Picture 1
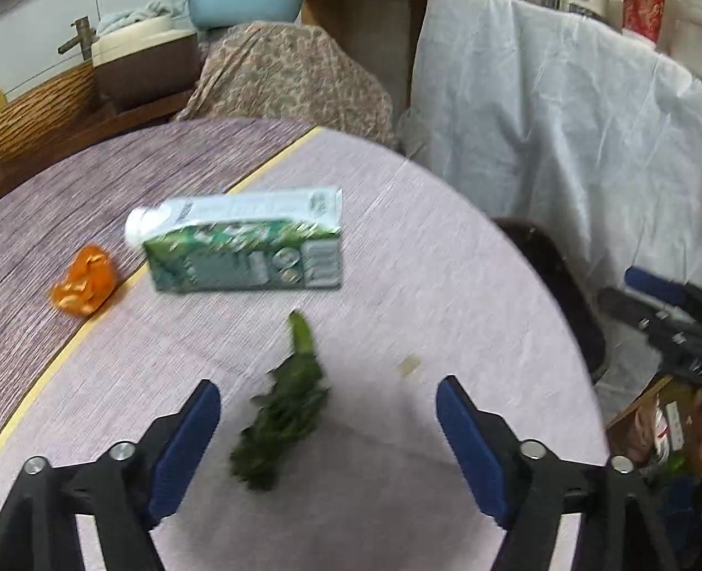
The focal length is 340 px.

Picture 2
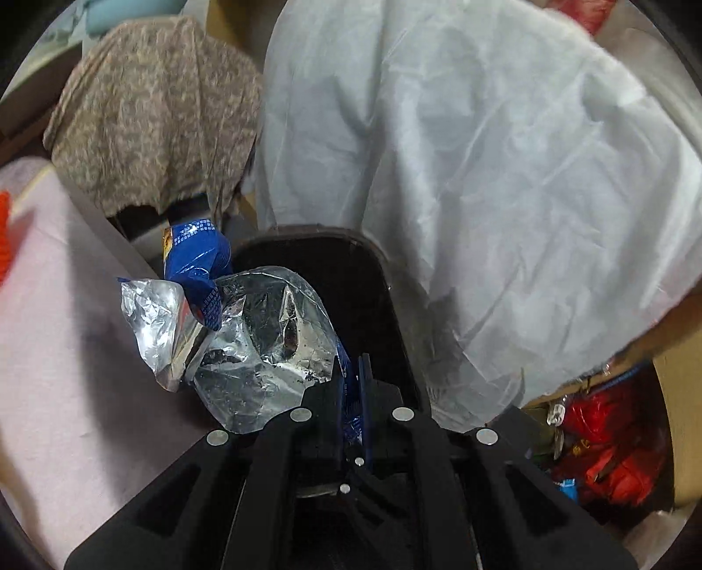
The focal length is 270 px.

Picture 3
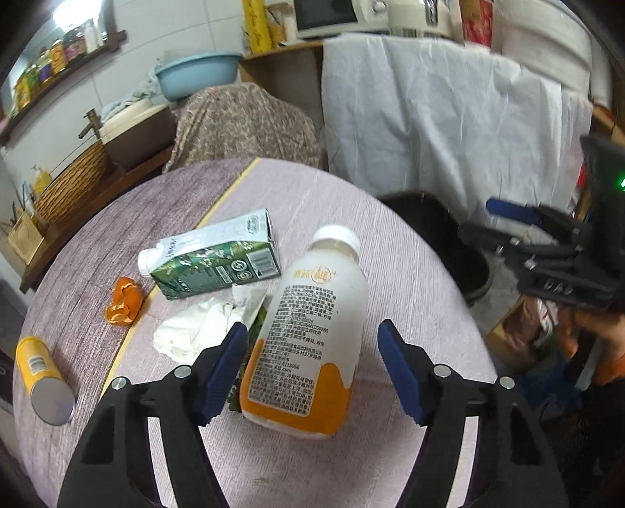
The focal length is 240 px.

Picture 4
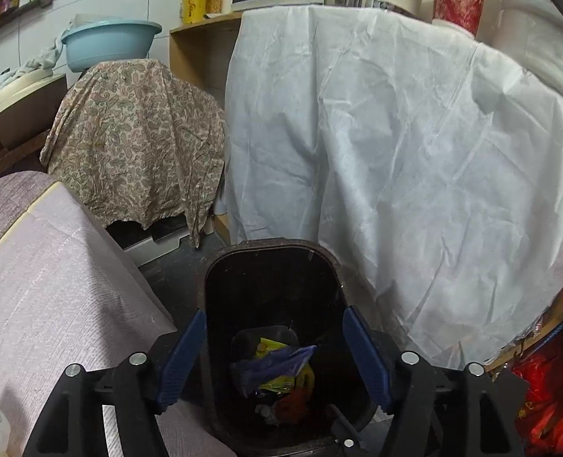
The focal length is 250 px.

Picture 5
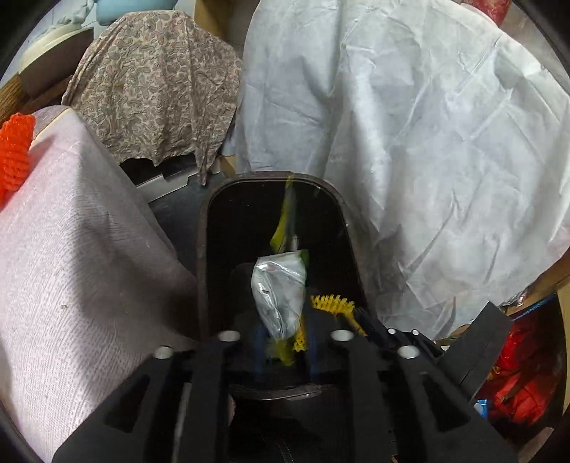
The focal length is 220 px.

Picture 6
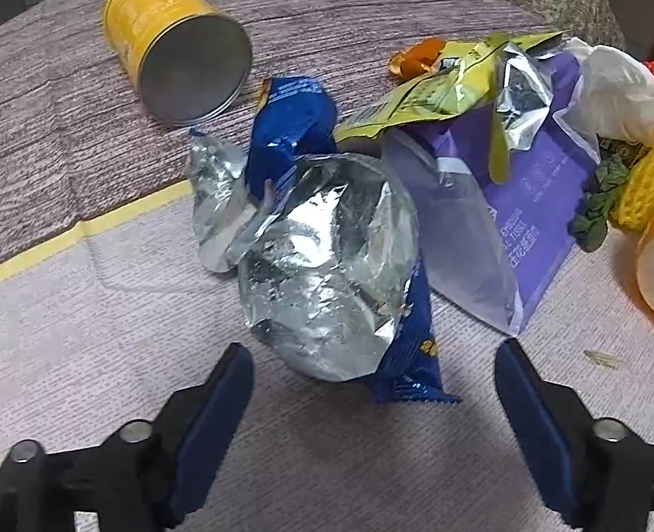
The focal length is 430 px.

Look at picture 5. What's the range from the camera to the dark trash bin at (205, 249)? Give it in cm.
25.1

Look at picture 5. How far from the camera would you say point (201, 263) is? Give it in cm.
24.4

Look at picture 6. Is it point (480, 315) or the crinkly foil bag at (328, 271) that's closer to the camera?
crinkly foil bag at (328, 271)

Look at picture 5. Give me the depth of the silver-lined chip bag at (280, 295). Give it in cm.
10.3

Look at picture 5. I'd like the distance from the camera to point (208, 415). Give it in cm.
4.1

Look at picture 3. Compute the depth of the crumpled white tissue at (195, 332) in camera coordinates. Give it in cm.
16.5

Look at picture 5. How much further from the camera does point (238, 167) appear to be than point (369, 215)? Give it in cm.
35.0

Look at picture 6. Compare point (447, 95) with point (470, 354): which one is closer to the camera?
point (447, 95)

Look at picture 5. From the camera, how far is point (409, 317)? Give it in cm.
29.8

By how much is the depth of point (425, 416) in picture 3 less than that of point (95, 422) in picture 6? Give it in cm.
6.9

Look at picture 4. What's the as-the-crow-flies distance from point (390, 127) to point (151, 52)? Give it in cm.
106.2

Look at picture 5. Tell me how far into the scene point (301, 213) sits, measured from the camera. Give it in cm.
38.3

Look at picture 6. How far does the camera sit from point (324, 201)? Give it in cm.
13.5

